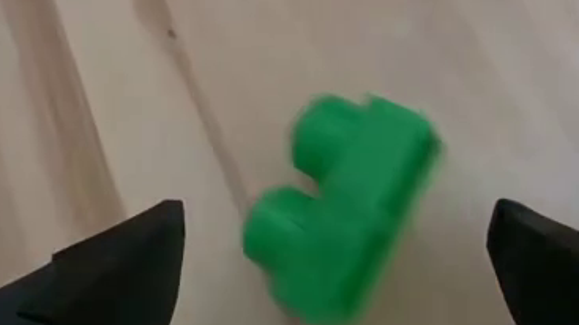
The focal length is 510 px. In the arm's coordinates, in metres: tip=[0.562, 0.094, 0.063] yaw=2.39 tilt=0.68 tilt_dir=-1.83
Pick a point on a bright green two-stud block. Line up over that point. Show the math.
Bright green two-stud block: pixel (344, 207)
Going straight down, the gripper lands at: (366, 221)
Error right in the image ≈ -0.006 m
Error up in the image ≈ 0.004 m
Image right, in the arm's axes = (cos(yaw), sin(yaw)) = (cos(2.39), sin(2.39)) = (-0.731, 0.683)
Image up, in the arm's axes = (-sin(yaw), cos(yaw)) = (-0.683, -0.731)
Move = error right × image right + error up × image up = -0.006 × (-0.731, 0.683) + 0.004 × (-0.683, -0.731) = (0.002, -0.007) m
Goal = tip + move = (0.562, 0.094) + (0.002, -0.007) = (0.564, 0.087) m
Length of the move = √(0.002² + (-0.007)²) = 0.007 m
Already lined up (within 0.02 m)? 0.007 < 0.02, so yes
